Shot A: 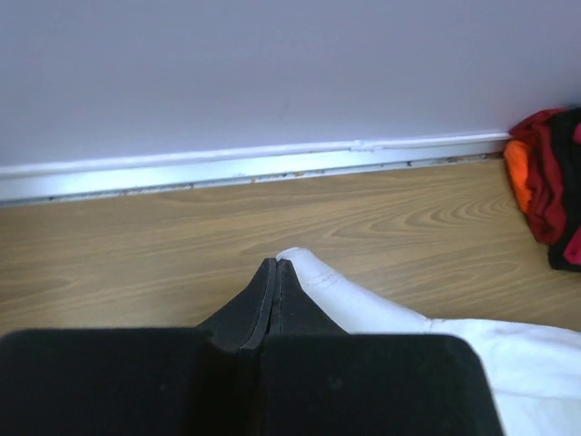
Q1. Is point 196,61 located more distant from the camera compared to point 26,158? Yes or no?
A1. no

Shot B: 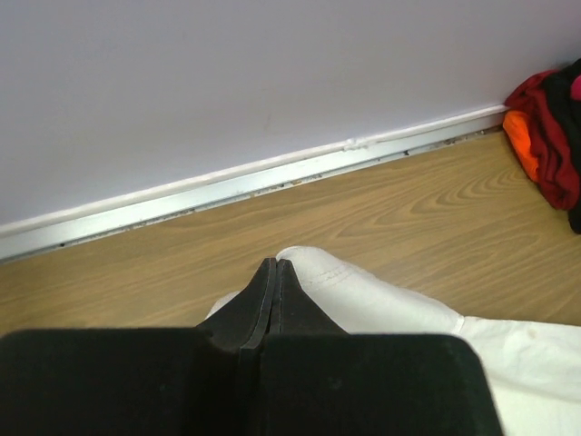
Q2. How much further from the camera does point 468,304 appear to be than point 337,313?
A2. 4.9cm

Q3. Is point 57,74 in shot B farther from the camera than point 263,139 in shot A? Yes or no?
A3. no

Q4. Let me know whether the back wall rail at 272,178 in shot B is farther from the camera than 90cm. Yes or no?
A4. no

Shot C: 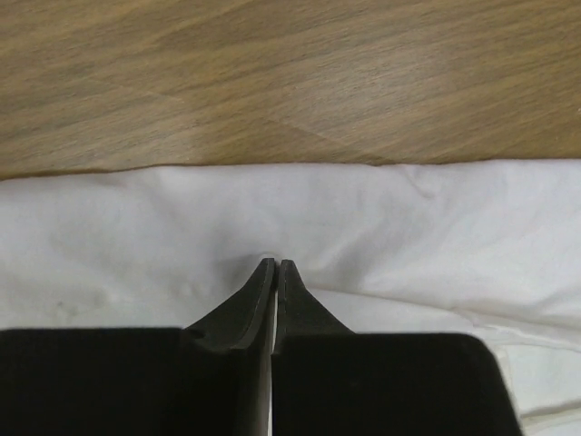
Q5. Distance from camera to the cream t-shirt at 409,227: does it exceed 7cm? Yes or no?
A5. yes

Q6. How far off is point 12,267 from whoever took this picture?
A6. 14.0cm

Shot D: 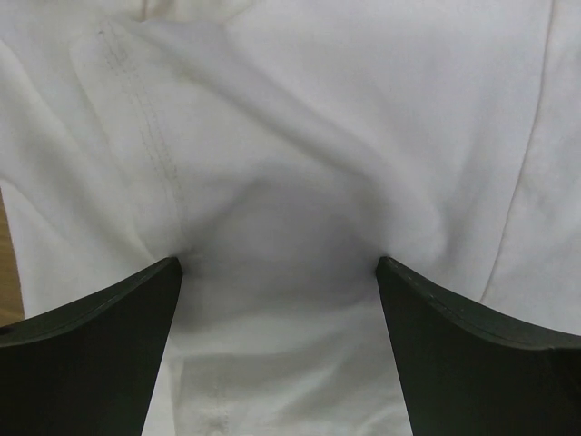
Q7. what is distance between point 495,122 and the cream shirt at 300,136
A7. 7.4cm

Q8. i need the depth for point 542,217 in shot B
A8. 42.1cm

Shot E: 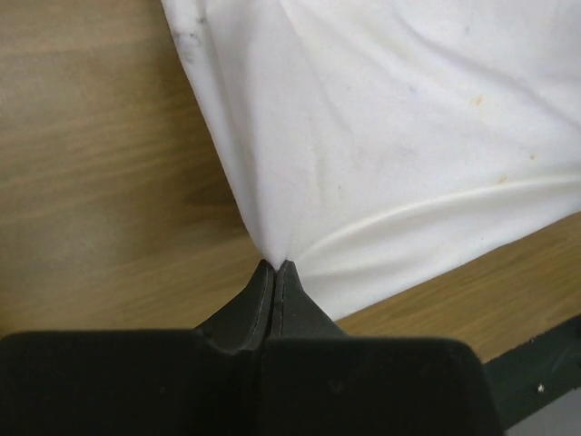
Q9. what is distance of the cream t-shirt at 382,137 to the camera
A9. 19.9cm

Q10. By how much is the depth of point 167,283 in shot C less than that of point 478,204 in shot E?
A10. 7.2cm

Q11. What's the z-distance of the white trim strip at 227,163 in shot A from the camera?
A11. 37.7cm

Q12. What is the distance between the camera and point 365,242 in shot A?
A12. 38.3cm

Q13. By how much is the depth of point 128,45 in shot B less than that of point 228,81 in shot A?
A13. 6.4cm

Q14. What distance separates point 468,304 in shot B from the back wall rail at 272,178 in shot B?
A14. 24.7cm

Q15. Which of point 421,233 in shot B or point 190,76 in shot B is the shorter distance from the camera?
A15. point 190,76 in shot B

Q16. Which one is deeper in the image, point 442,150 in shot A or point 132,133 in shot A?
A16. point 442,150 in shot A

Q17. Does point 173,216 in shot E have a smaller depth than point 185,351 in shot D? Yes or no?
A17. no

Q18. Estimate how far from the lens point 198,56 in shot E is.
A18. 15.9cm

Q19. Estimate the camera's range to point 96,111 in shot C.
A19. 13.2cm

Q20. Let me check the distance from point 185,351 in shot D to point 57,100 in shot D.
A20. 11.7cm

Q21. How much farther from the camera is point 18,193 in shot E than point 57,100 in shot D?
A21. 2.8cm

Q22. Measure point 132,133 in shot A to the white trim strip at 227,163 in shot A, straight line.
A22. 10.1cm

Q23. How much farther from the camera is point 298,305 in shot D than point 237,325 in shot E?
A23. 7.5cm

